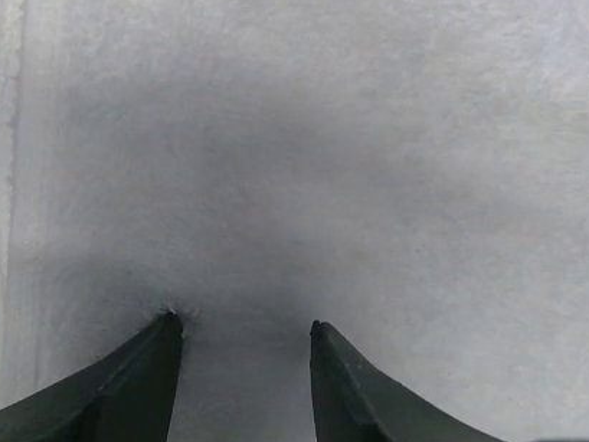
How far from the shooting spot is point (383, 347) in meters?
0.171

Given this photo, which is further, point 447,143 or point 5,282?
point 447,143

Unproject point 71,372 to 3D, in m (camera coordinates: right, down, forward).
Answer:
(-0.057, 0.039, 0.139)

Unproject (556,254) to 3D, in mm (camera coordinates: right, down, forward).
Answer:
(83, 11, 183)

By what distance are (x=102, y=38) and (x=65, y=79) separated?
12 mm

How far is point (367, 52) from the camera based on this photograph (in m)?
0.151

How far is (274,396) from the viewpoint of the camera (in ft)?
0.536

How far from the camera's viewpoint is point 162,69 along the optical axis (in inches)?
5.24

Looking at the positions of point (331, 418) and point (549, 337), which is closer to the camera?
point (331, 418)

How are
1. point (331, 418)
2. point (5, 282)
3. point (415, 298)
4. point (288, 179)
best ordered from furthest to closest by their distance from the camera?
point (415, 298)
point (288, 179)
point (5, 282)
point (331, 418)

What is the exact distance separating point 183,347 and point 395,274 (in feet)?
0.213

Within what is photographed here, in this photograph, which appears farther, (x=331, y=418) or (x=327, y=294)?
(x=327, y=294)

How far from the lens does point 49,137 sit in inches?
4.99

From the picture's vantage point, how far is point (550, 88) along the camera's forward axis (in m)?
0.170

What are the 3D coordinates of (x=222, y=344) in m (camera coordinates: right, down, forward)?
(-0.020, 0.034, 0.153)

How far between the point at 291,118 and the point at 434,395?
0.098 metres

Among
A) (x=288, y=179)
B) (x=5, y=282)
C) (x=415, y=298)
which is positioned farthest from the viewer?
(x=415, y=298)

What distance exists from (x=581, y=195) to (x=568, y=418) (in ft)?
0.256

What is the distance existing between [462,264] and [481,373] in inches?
1.50

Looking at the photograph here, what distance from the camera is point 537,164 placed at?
17.4cm

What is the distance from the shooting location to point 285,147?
14.8 centimetres

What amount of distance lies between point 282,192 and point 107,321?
2.23 inches

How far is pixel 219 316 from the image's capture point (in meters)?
0.151
